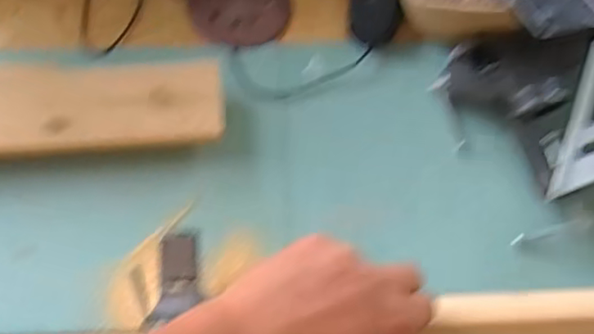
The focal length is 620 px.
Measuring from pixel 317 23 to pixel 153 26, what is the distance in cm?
18.5

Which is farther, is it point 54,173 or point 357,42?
point 357,42

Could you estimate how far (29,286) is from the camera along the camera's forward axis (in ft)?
1.970

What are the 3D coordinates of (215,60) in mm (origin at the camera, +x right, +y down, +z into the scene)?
(-88, -115, 657)

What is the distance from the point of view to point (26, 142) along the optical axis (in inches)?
22.83

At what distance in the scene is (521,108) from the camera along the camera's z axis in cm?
62.3

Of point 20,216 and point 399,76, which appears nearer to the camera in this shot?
point 20,216

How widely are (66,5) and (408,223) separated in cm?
44.7

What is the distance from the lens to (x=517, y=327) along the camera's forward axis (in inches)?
15.38

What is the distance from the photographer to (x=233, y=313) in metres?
0.314

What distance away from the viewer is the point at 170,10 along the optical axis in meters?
0.680

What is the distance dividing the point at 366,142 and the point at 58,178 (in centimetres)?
31.1

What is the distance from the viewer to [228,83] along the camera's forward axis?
64.3cm

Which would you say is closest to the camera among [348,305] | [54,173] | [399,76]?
[348,305]

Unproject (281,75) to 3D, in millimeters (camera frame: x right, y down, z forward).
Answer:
(-16, -98, 655)

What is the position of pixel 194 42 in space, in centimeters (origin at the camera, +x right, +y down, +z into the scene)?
(-11.4, -13.8, 67.0)

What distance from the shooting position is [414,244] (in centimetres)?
62.7

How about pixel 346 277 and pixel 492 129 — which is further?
pixel 492 129

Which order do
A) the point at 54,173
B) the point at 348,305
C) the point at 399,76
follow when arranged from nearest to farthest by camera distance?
the point at 348,305, the point at 54,173, the point at 399,76

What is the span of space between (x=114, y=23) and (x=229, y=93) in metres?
0.163

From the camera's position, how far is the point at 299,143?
0.635 meters

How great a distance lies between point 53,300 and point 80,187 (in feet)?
0.379

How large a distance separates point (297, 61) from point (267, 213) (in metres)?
0.169
